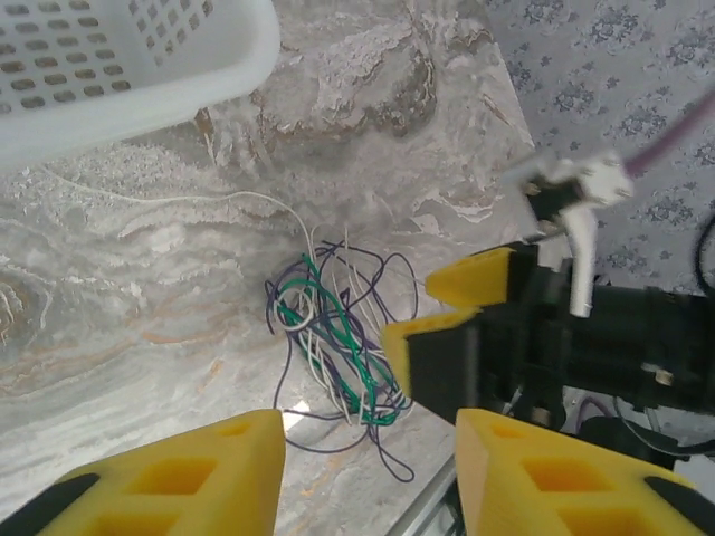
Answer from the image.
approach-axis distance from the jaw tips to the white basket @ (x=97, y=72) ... 20.9 cm
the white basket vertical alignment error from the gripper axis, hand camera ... up: 6.6 cm
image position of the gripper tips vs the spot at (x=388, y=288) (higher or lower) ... lower
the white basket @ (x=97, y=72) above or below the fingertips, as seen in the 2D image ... above
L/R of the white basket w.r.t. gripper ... left
